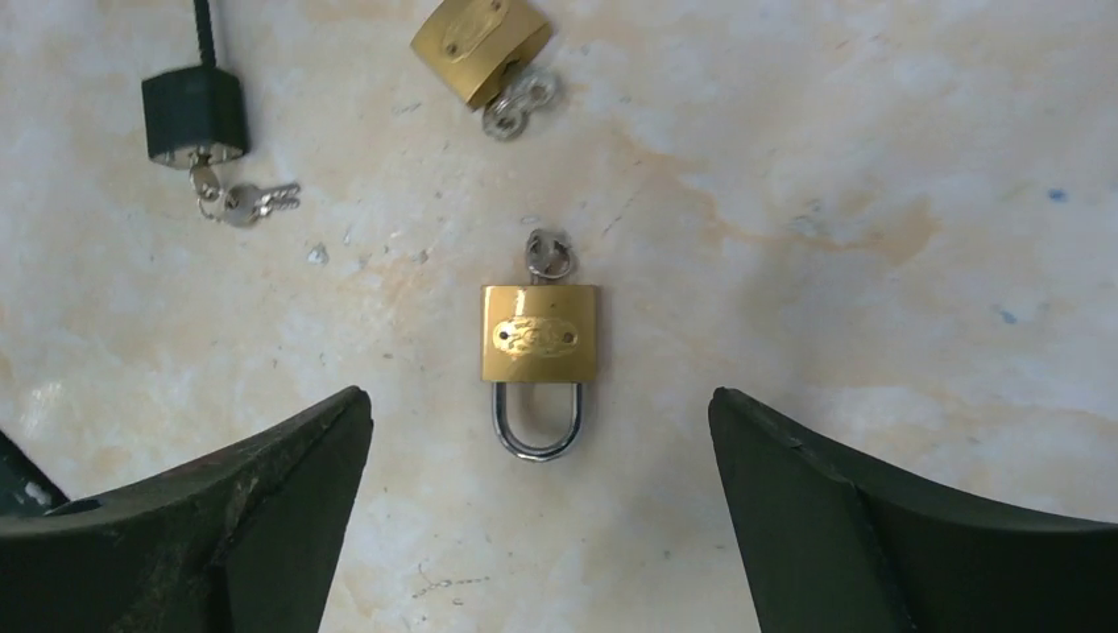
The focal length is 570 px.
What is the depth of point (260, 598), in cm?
9.2
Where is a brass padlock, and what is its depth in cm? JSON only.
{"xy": [541, 315], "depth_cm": 18.0}
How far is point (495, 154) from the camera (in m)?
0.20
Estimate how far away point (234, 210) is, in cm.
22.4
